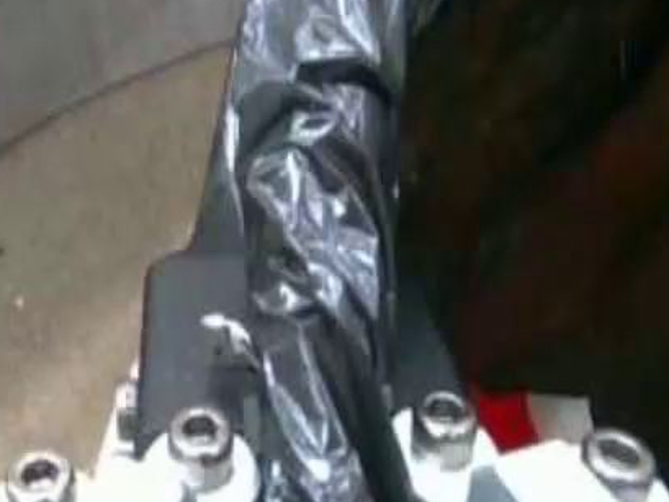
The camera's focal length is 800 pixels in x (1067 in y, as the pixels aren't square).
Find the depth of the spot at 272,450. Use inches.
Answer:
About 4.1in.
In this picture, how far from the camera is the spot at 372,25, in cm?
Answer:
About 12.4cm.
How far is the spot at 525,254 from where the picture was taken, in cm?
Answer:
About 24.3cm.
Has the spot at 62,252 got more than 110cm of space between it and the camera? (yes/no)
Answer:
No.
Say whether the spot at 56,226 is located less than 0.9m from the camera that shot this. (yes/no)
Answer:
Yes.
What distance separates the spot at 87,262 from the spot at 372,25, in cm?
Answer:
About 36.5cm.
